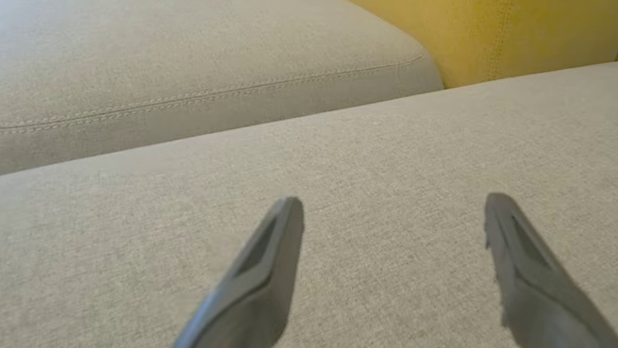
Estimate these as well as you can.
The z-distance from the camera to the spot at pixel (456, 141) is 30.6 centimetres.
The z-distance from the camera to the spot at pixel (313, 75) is 54.2 centimetres.
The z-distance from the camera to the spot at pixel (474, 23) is 59.8 centimetres.
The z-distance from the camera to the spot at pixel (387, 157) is 29.1 centimetres.
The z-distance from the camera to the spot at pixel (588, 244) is 21.0 centimetres.
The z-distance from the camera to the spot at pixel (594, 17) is 60.8 centimetres.
